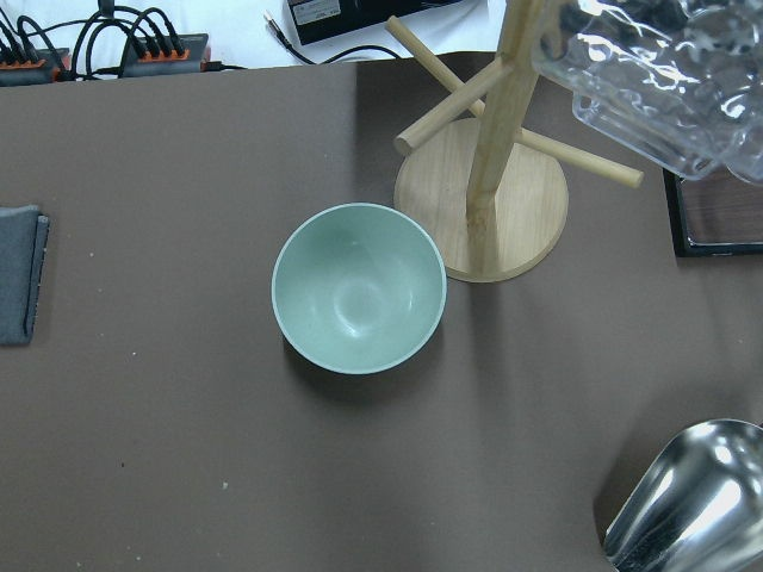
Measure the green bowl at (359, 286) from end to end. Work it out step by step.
Actual span ≈ 13.5 cm
Opposite edges: (272, 288), (446, 288)
Apparent span = 446 - 272 = 174 px
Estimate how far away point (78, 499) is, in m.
0.458
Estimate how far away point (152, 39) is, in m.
0.625
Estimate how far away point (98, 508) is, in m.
0.456
